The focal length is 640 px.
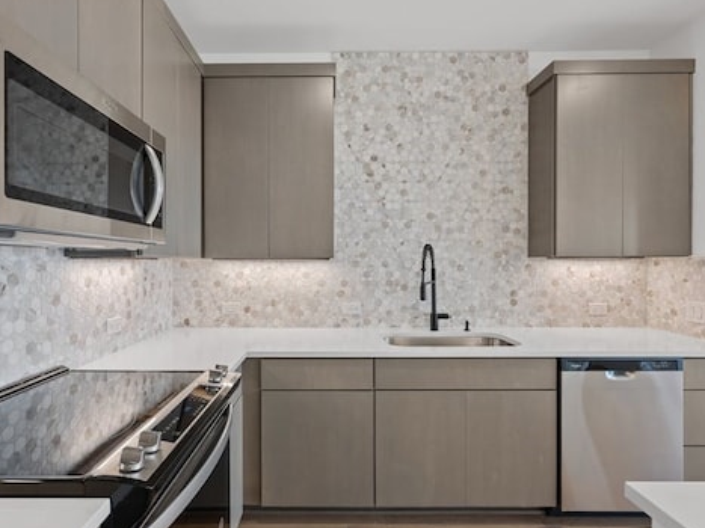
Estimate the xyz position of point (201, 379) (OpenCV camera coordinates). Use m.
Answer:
(-0.48, 0.37, 2.01)

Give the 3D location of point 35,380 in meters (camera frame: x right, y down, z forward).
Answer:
(-0.97, 0.36, 1.92)

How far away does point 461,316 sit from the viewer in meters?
3.61

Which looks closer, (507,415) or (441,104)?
(507,415)

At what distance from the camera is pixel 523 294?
3.63 meters

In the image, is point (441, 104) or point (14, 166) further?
point (441, 104)

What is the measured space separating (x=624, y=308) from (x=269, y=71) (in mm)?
2347

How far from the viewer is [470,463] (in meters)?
2.94

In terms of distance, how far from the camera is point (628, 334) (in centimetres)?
341

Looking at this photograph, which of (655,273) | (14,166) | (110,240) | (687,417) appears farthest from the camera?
(655,273)

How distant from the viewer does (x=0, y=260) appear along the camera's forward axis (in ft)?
5.99

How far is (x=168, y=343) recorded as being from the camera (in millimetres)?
2955

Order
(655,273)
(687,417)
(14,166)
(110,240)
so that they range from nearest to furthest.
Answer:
(14,166), (110,240), (687,417), (655,273)

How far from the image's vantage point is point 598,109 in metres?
3.25

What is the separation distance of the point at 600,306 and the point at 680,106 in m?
1.13

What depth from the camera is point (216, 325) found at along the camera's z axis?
3.58 metres

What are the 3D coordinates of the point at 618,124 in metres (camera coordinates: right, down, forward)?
(1.32, -0.70, 3.25)

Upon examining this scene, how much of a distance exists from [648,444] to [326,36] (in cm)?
249

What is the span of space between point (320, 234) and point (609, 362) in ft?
4.90

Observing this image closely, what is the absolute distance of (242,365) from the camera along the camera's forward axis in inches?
114

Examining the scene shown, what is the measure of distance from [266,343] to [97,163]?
1.66 meters

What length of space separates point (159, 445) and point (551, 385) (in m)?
2.11
